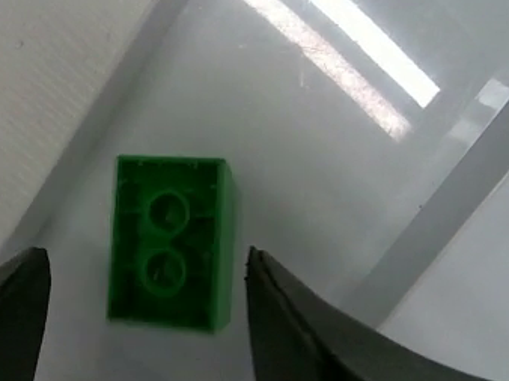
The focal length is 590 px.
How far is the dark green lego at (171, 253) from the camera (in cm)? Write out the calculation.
Actual size: about 4.9 cm
Edge pixels: (167, 328), (177, 156)
Apparent size = sqrt((177 - 167)^2 + (328 - 156)^2) = 172 px
Distance from the camera = focal length * actual size / apparent size = 590 * 4.9 / 172 = 16.8 cm
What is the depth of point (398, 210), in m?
0.19
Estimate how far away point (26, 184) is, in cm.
20.7
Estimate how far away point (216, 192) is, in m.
0.17
